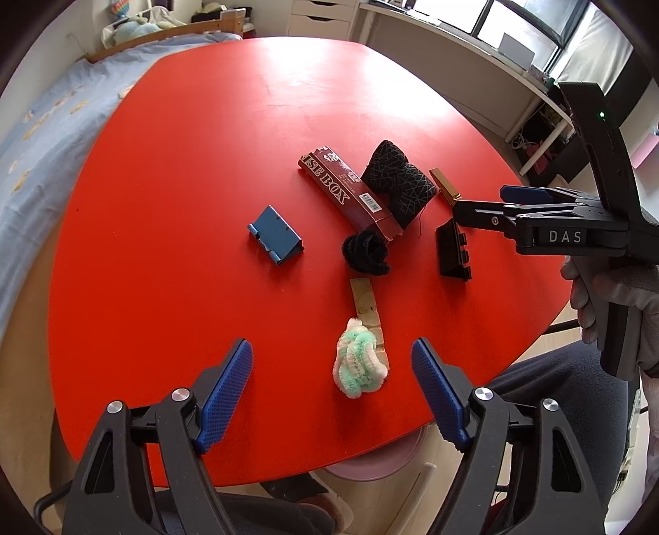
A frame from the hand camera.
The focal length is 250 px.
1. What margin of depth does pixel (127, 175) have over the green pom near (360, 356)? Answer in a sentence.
Pixel (127, 175) is 4 centimetres farther back.
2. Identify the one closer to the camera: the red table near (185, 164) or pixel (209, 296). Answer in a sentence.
Pixel (209, 296) is in front.
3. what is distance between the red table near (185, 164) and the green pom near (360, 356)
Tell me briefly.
Best guess: 19 centimetres.
